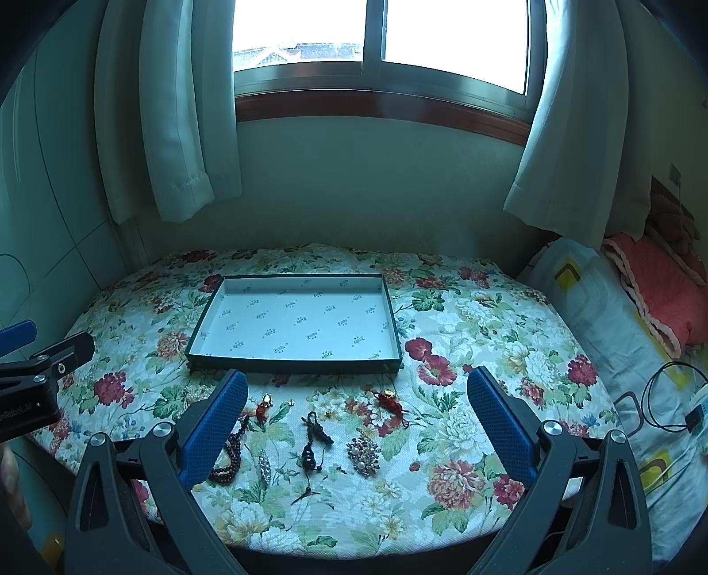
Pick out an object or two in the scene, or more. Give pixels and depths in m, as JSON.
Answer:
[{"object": "tray", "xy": [292, 365], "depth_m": 0.366}]

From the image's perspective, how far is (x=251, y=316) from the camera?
47.0cm

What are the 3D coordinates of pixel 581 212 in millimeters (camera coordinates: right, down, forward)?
(577, -216, 495)

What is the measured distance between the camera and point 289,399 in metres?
0.350

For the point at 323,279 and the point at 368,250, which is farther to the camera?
the point at 368,250

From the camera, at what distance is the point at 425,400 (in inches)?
14.00

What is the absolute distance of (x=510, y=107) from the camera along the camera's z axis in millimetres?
580

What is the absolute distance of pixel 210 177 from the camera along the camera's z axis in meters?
0.524

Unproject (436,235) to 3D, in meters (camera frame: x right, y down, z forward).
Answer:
(0.227, -0.174, 0.744)

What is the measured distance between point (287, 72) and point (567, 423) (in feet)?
3.315

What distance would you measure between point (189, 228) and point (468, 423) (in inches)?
32.27

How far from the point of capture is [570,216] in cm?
52.6

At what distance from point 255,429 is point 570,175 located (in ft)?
2.672

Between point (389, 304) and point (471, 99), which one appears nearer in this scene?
point (389, 304)

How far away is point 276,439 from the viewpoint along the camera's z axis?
30.0 centimetres

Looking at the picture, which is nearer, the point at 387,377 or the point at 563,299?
the point at 387,377

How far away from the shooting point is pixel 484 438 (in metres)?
0.303

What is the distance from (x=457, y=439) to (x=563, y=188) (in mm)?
615
